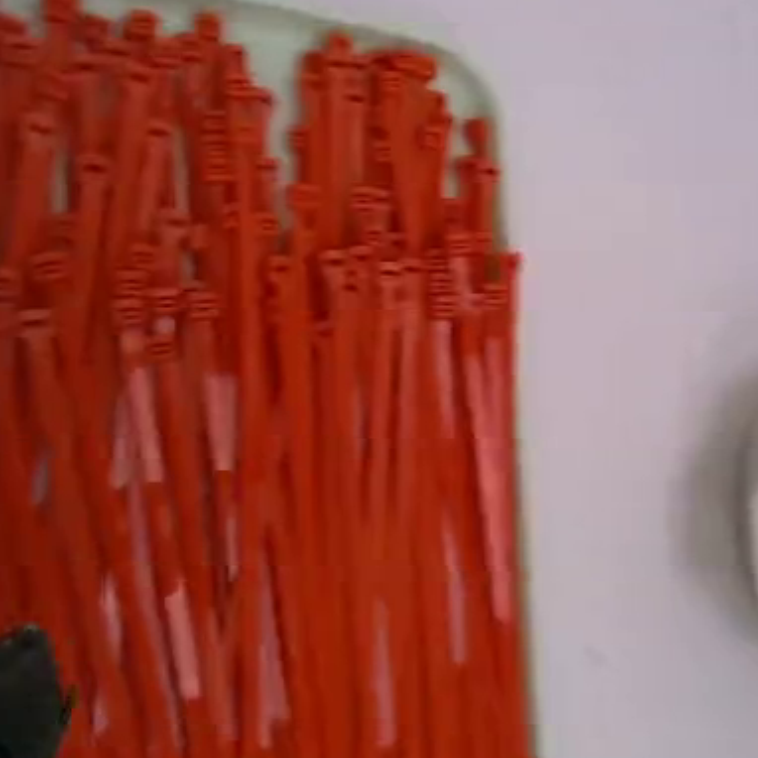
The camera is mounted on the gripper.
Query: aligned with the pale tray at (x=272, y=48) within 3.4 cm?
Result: Nope
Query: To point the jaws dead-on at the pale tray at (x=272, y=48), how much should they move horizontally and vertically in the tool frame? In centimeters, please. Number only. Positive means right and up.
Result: -5.7, 5.9
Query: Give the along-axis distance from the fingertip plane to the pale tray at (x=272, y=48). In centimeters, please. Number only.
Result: 22.0
